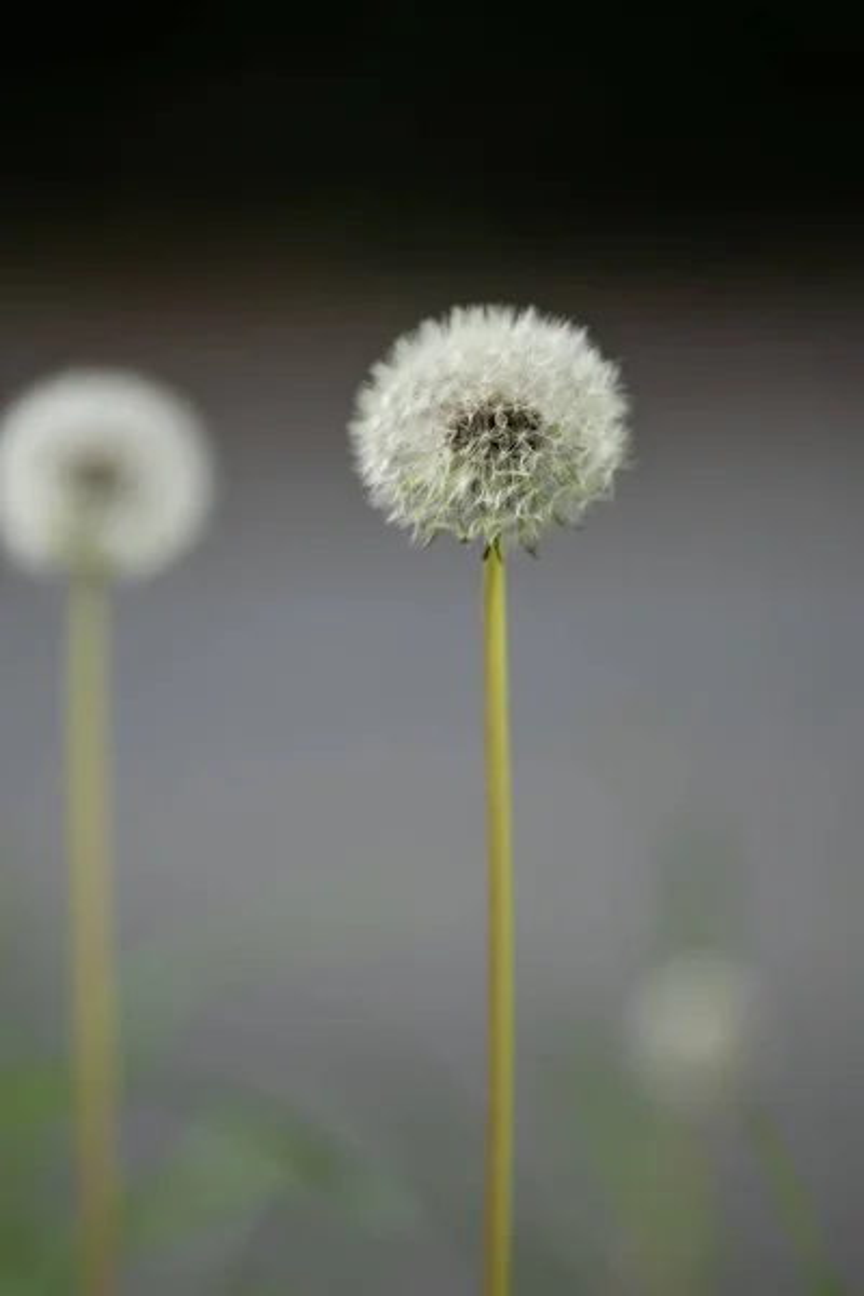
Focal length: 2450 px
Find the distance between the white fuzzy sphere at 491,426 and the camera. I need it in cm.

40.6cm

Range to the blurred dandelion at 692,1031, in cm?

54.1cm

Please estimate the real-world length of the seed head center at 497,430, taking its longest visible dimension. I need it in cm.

1.5cm

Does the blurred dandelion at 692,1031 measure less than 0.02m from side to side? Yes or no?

no

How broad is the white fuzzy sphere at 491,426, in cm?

4.0cm

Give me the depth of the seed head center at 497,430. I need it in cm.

40.4cm

